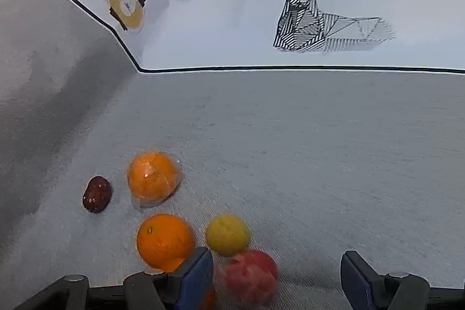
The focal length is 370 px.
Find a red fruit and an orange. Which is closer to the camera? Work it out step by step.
Red fruit: at (249, 277), depth ≈ 19.1 cm
Orange: at (164, 237), depth ≈ 21.9 cm
Comparison: 19.1 < 21.9
Closer to the camera: red fruit
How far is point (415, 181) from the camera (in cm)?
23.3
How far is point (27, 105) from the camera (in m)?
0.259
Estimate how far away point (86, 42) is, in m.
0.310
